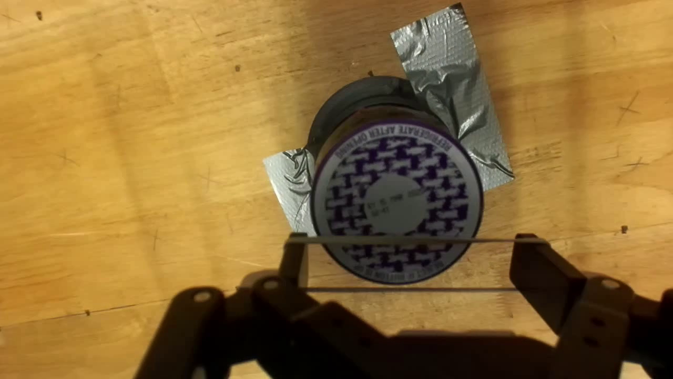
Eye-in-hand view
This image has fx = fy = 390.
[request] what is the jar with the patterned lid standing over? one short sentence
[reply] it's over a wooden surface, with a dark round thing at its base.
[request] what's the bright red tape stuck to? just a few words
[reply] the tape's silver, stuck to the table
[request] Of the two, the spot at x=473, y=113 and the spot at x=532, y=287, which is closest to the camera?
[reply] The spot at x=532, y=287
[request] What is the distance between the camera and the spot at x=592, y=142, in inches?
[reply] 10.5 in
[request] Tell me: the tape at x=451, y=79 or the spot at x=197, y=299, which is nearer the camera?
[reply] The spot at x=197, y=299
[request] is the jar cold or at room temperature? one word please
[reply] unknown
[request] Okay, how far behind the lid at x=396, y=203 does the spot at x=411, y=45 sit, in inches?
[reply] 4.2 in
